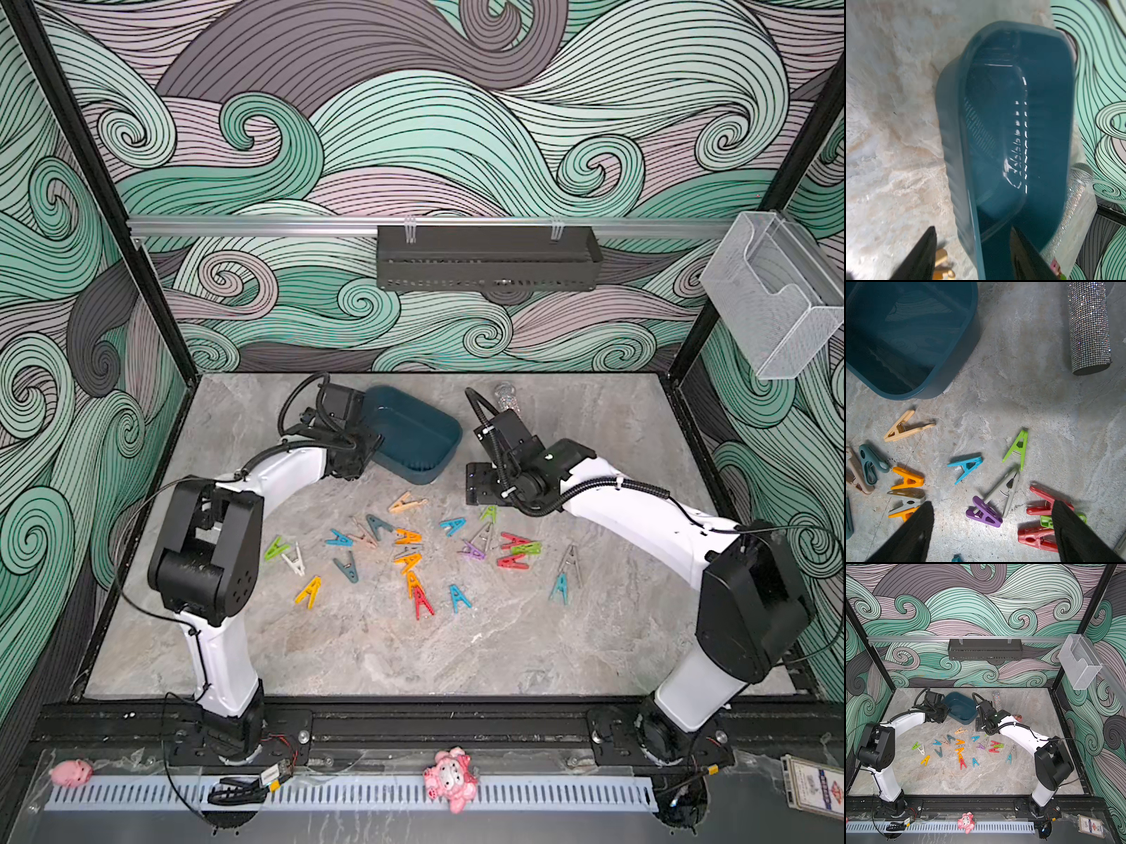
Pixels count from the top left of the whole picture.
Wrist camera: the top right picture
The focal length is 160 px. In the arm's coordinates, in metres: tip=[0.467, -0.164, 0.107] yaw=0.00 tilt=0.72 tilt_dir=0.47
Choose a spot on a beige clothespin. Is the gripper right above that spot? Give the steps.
Beige clothespin: pixel (942, 257)
Where the gripper would land: (923, 183)
Error right in the image ≈ 0.017 m
Error up in the image ≈ -0.091 m
Image right, in the arm's axes = (cos(yaw), sin(yaw)) = (cos(0.00), sin(0.00)) = (1.000, 0.000)
Image up, in the arm's axes = (-sin(yaw), cos(yaw)) = (0.000, 1.000)
Move = error right × image right + error up × image up = 0.017 × (1.000, 0.000) + (-0.091) × (0.000, 1.000) = (0.017, -0.091) m
Target = tip + move = (0.467, -0.164) + (0.017, -0.091) = (0.484, -0.255) m
Length of the move = √(0.017² + (-0.091)²) = 0.093 m
Lined up (within 0.02 m)? 0.093 ≥ 0.02, so no
